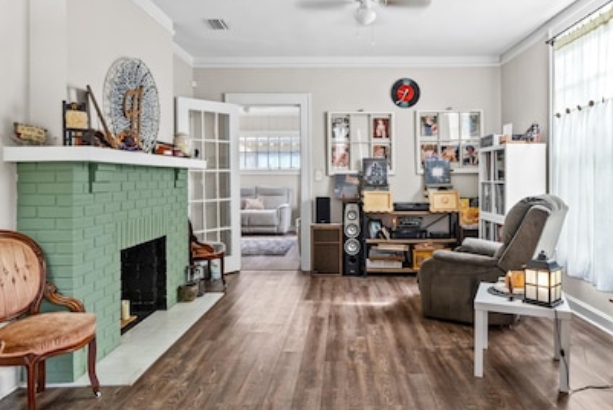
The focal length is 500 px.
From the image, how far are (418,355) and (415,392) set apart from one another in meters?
0.56

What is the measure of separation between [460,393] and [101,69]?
3.03 metres

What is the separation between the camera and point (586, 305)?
13.1 ft

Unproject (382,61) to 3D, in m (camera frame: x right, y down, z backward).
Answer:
(0.96, -1.79, -6.06)

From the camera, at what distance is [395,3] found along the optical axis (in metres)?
4.10

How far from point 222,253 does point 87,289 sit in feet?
7.29

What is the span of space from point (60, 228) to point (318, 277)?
3.40 m

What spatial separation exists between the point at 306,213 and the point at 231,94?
176 cm

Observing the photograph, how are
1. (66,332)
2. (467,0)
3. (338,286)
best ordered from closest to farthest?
(66,332), (467,0), (338,286)

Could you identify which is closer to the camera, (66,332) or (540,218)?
(66,332)

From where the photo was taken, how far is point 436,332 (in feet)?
12.3

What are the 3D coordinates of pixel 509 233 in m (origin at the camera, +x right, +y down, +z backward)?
(1.54, 0.21, -3.69)

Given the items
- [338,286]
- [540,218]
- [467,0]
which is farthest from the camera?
[338,286]

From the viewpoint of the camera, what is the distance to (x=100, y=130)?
10.9ft

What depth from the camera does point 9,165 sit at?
2892 mm

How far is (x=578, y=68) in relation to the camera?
395cm

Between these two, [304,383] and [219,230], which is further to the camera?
[219,230]

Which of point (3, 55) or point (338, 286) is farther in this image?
point (338, 286)

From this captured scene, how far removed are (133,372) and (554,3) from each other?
4.28 meters

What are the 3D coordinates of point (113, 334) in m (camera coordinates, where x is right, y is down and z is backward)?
(-1.27, 0.85, -3.48)

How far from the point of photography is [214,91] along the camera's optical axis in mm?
6291

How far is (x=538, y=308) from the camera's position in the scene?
8.98ft

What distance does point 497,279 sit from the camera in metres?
3.84
